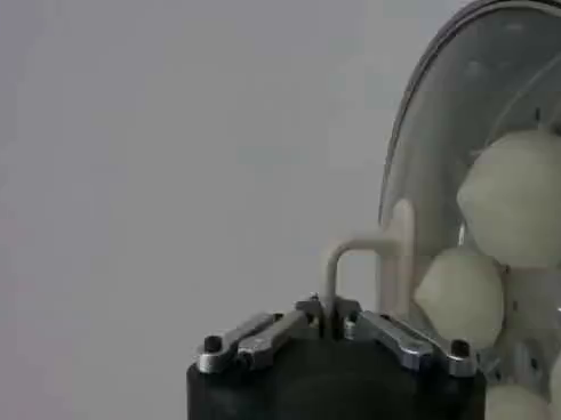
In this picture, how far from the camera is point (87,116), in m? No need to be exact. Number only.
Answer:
0.48
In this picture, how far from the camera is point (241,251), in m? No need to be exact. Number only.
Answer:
0.51
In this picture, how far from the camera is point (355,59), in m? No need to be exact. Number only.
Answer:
0.46
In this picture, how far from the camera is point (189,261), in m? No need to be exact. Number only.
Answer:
0.51
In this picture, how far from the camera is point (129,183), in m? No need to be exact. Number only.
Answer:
0.49
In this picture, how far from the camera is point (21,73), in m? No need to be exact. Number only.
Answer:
0.48
